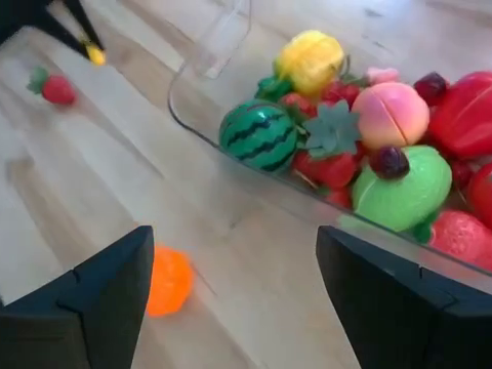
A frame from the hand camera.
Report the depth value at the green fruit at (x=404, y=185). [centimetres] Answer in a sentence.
Along the camera's viewing axis, the green fruit at (x=404, y=185) is 21.1 cm out.
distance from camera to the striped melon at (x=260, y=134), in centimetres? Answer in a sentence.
Relative to the camera, the striped melon at (x=260, y=134) sits at a depth of 24.0 cm.
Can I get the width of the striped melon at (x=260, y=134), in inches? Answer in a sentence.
Edge to edge, the striped melon at (x=260, y=134) spans 2.3 in.
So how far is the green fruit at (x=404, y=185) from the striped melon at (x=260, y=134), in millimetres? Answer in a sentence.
The distance from the green fruit at (x=404, y=185) to the striped melon at (x=260, y=134) is 99 mm.
